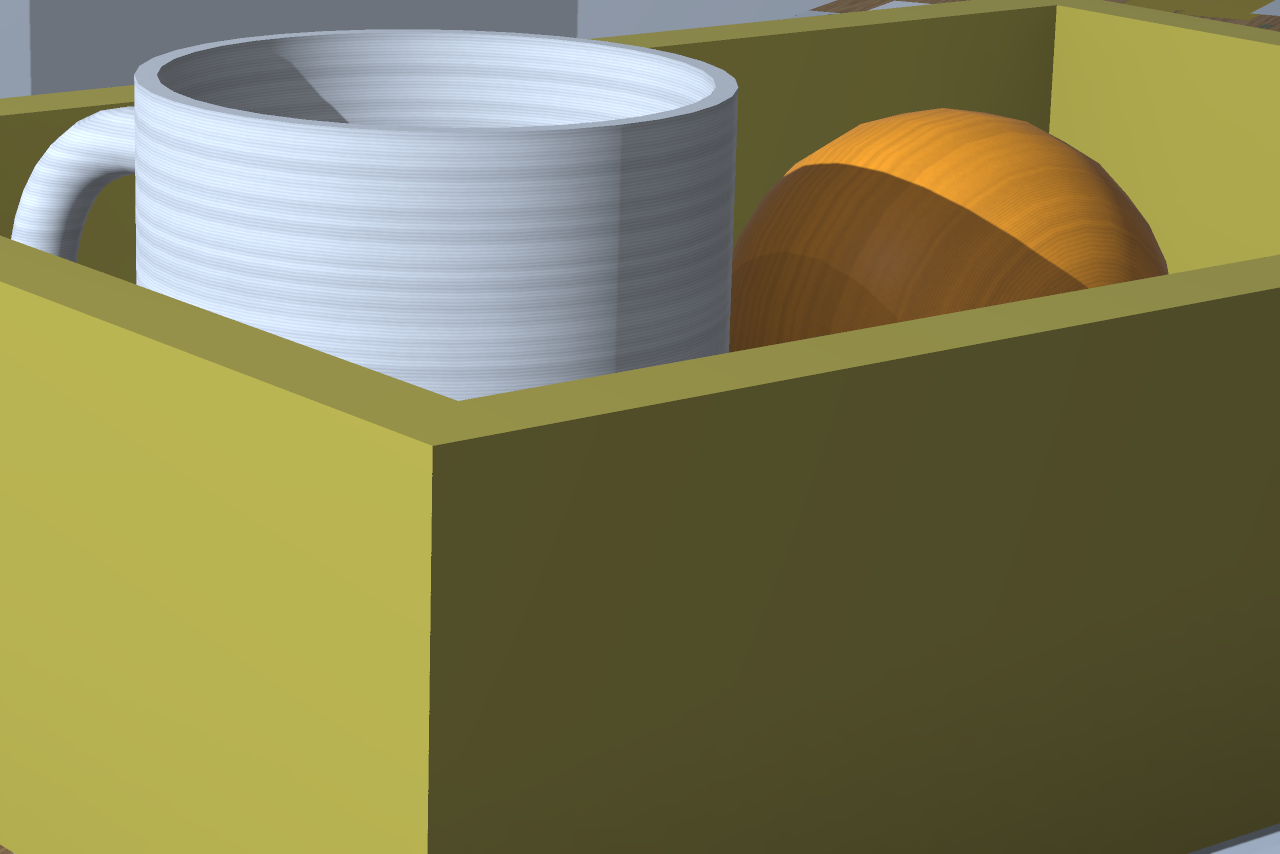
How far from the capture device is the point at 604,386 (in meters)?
0.387

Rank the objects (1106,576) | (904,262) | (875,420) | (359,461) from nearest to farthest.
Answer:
(359,461), (875,420), (1106,576), (904,262)

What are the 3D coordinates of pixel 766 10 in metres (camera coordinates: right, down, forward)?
(0.144, -0.473, 3.969)

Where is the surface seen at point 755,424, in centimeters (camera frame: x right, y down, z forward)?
(1.3, 0.0, 39.1)

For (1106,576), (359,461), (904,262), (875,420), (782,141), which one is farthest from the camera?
(782,141)

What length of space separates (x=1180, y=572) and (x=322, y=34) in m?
0.150

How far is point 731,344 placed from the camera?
54.2 centimetres

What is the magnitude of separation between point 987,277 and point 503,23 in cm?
344.9

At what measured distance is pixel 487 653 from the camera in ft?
1.224

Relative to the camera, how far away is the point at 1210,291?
1.448ft

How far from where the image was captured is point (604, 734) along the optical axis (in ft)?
1.268

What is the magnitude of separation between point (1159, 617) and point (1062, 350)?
43 mm

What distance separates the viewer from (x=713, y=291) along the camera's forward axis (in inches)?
18.35

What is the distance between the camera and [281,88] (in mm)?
503

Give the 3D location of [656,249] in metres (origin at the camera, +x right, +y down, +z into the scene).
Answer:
(0.002, -0.023, 0.452)

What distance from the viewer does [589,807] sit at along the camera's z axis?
388 millimetres

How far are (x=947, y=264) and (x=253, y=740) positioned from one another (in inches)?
6.44

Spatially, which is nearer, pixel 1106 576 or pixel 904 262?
pixel 1106 576

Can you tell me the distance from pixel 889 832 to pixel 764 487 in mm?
52

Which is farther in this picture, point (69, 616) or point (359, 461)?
point (69, 616)

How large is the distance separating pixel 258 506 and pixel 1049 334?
0.322 ft

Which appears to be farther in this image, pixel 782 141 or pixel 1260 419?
pixel 782 141

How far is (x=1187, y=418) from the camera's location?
1.439 ft
